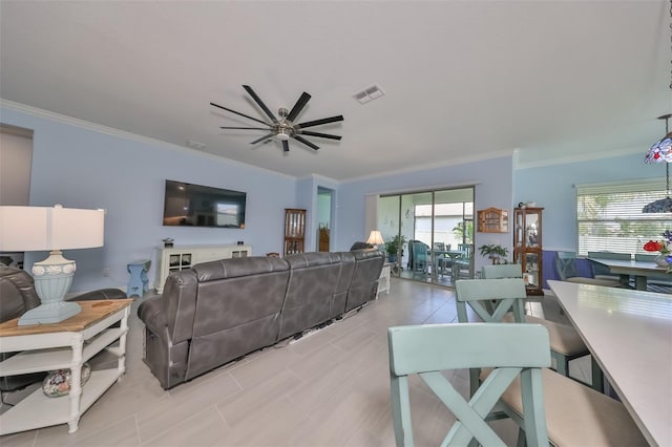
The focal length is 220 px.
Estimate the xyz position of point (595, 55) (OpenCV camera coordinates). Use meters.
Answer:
(2.21, -1.43, 1.90)

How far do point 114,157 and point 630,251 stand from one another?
349 inches

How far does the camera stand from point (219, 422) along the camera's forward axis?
1320mm

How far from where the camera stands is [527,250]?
4.09 metres

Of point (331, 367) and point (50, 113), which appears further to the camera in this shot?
point (50, 113)

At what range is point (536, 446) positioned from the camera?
622 mm

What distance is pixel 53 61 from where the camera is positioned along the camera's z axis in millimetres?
2160

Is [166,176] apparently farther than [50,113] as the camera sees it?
Yes

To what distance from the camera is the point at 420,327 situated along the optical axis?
2.04 ft

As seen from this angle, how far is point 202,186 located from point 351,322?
390cm

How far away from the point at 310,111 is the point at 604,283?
469 centimetres

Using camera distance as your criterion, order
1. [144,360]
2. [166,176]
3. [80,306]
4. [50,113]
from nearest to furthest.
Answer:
[80,306]
[144,360]
[50,113]
[166,176]

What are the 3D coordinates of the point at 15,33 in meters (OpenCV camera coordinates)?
(-2.65, -1.57, 1.85)

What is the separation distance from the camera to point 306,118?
9.91 ft

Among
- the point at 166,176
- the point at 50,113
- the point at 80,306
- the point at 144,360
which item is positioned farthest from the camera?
the point at 166,176

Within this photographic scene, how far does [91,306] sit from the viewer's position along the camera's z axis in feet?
5.06

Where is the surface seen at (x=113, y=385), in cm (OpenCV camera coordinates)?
(-157, 115, 158)

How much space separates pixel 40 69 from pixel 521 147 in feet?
21.0

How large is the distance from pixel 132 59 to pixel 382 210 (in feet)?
16.8

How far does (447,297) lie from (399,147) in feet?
9.28

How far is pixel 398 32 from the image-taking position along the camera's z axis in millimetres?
1737

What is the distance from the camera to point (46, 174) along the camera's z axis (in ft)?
10.2

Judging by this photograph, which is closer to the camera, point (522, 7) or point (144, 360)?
point (522, 7)
